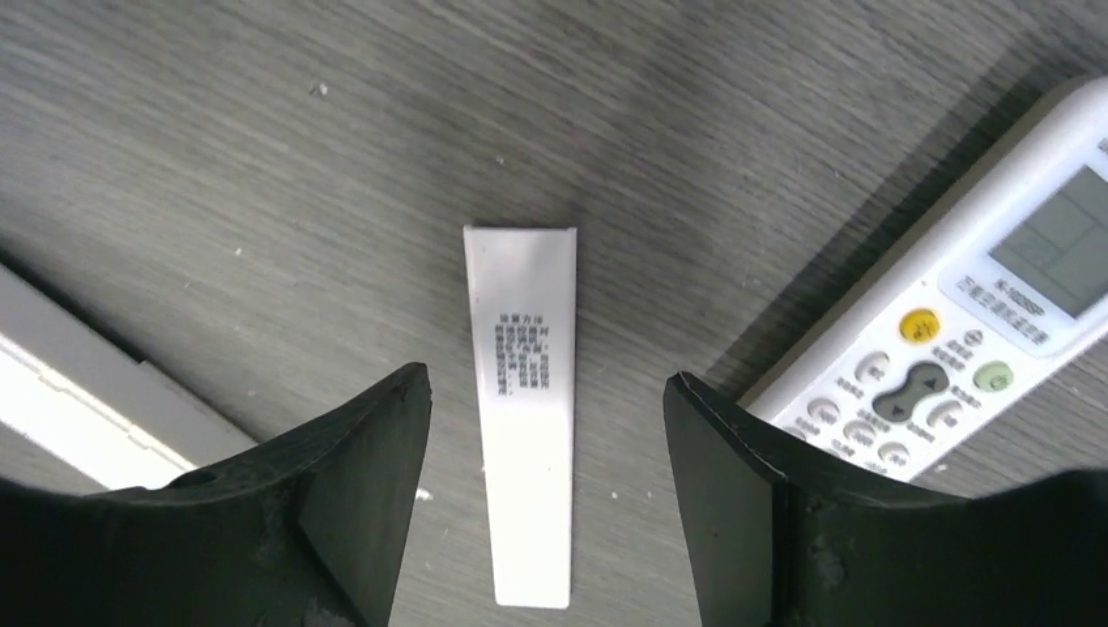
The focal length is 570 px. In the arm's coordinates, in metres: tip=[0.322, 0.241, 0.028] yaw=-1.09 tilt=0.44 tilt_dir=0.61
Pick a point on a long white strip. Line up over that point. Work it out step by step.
Long white strip: at (520, 260)
Spot straight below the gripper: (549, 354)
Error right in the picture ~ -0.008 m
Error up in the picture ~ 0.029 m
Picture right, in the arm's axes = (cos(yaw), sin(yaw)) = (cos(-1.09), sin(-1.09)) = (0.462, -0.887)
Picture up, in the arm's axes = (-sin(yaw), cos(yaw)) = (0.887, 0.462)
Move = error right * picture right + error up * picture up = -0.008 * (0.462, -0.887) + 0.029 * (0.887, 0.462) = (0.022, 0.020) m
New position = tip + move = (0.322, 0.241) + (0.022, 0.020) = (0.344, 0.261) m
Length of the move = sqrt(0.022**2 + 0.020**2) = 0.030 m
Already lined up (within 0.02 m)? 0.030 >= 0.02, so no
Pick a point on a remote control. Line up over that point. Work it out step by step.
Remote control: at (975, 310)
Spot straight below the gripper: (549, 354)
Error right in the picture ~ 0.099 m
Error up in the picture ~ 0.027 m
Picture right, in the arm's axes = (cos(yaw), sin(yaw)) = (cos(-1.09), sin(-1.09)) = (0.462, -0.887)
Picture up, in the arm's axes = (-sin(yaw), cos(yaw)) = (0.887, 0.462)
Move = error right * picture right + error up * picture up = 0.099 * (0.462, -0.887) + 0.027 * (0.887, 0.462) = (0.070, -0.075) m
New position = tip + move = (0.322, 0.241) + (0.070, -0.075) = (0.392, 0.166) m
Length of the move = sqrt(0.070**2 + (-0.075)**2) = 0.103 m
Already lined up (within 0.02 m)? 0.103 >= 0.02, so no
